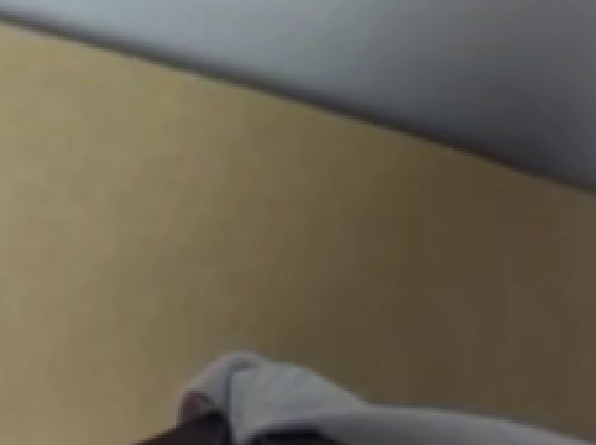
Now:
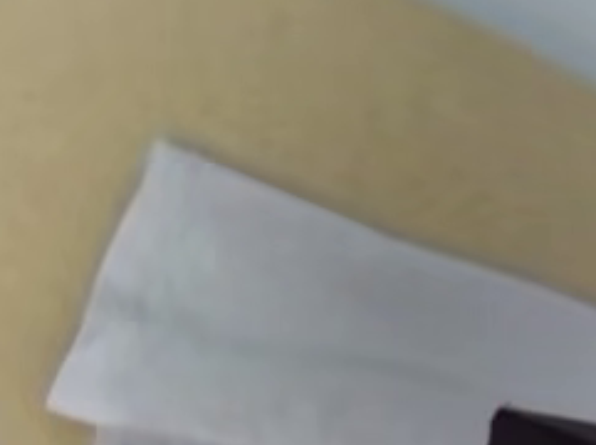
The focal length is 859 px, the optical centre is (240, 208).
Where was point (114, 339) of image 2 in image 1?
out of view
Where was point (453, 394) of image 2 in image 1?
out of view
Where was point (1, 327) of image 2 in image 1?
out of view
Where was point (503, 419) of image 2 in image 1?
on the gripper
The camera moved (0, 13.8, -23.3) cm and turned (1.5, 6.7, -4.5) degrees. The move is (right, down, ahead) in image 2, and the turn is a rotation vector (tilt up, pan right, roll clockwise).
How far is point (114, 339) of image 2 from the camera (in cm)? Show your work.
Same point in image 1: out of view, so can't triangulate
Depth ≈ 30.5 cm
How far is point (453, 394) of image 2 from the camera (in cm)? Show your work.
Same point in image 1: out of view, so can't triangulate
Depth ≈ 35.1 cm
